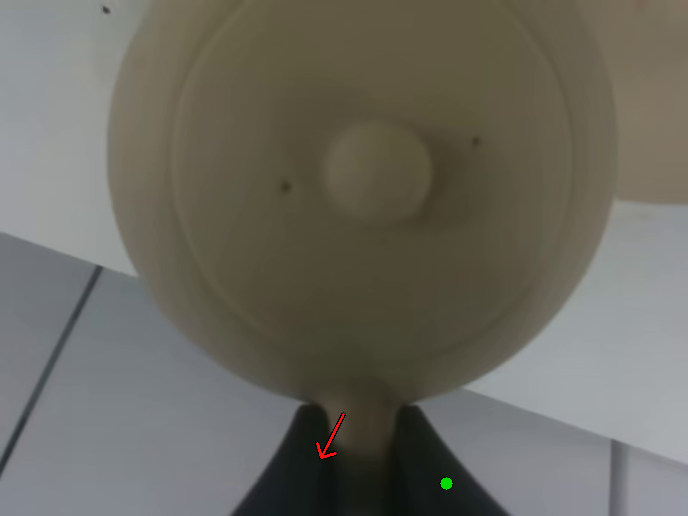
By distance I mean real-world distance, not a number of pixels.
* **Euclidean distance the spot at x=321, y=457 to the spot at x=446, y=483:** 2 centimeters
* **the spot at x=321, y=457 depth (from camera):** 9 centimeters
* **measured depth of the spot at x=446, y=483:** 8 centimeters
